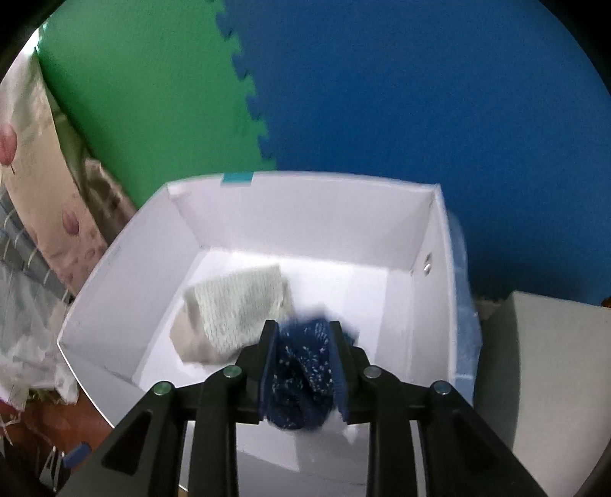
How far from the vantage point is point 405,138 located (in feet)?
0.821

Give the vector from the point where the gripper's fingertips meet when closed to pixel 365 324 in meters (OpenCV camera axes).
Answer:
(0.056, 0.017, 0.072)

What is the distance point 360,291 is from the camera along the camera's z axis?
222 mm

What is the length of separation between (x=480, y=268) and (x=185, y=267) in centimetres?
50.9

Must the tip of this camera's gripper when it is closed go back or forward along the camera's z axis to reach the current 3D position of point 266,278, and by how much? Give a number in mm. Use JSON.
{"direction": "forward", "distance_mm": 88}

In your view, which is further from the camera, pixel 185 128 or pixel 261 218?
pixel 185 128

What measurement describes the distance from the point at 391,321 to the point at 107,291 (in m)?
0.281

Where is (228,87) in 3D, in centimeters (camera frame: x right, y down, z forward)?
(-10.8, -25.9, 26.0)

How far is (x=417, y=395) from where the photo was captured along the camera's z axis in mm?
64

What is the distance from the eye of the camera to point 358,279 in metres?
0.230

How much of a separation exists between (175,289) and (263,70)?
1.022ft

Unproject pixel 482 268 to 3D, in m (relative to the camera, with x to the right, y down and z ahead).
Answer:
(0.350, 0.007, 0.357)

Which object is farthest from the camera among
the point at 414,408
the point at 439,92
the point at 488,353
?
the point at 488,353

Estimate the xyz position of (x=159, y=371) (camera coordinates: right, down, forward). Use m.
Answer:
(-0.159, 0.120, 0.209)

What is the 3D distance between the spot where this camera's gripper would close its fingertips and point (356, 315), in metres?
0.094

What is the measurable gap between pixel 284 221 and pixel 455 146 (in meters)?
0.241

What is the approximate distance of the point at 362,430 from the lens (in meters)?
0.150

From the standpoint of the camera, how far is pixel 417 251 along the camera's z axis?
19.7 cm

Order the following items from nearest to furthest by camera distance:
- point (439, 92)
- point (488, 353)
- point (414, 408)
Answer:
point (414, 408) → point (439, 92) → point (488, 353)

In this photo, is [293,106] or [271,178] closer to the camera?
[271,178]

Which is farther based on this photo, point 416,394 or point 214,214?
point 214,214

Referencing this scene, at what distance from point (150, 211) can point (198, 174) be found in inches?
9.10

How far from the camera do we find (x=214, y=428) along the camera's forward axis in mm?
48

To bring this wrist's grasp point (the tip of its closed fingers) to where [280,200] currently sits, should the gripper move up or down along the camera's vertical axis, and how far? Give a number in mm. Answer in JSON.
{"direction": "up", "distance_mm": 93}

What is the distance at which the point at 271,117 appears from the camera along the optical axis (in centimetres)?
28.8

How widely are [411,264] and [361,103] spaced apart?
0.202 meters

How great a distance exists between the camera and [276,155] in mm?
341
